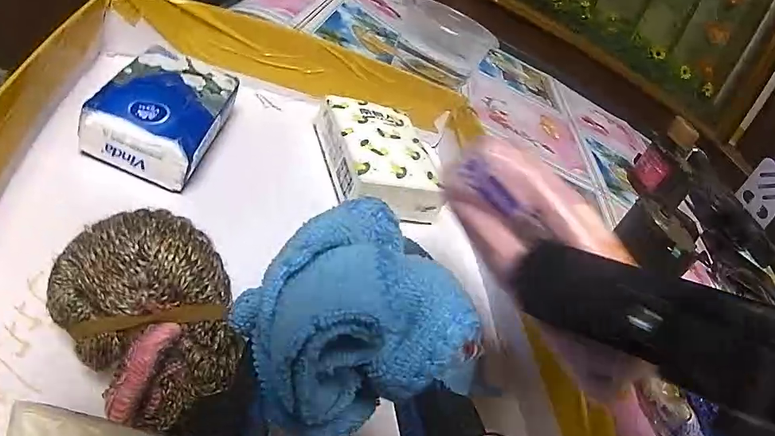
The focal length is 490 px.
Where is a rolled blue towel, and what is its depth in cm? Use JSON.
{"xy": [352, 327], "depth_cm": 8.9}
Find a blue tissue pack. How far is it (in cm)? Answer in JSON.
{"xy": [157, 127], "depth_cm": 19.7}
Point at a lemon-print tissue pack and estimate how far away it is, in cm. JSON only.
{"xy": [376, 155], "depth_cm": 24.2}
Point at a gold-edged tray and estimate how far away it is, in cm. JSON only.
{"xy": [256, 40], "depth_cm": 27.6}
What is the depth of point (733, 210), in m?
0.471
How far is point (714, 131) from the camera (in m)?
1.243
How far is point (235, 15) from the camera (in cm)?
26.5
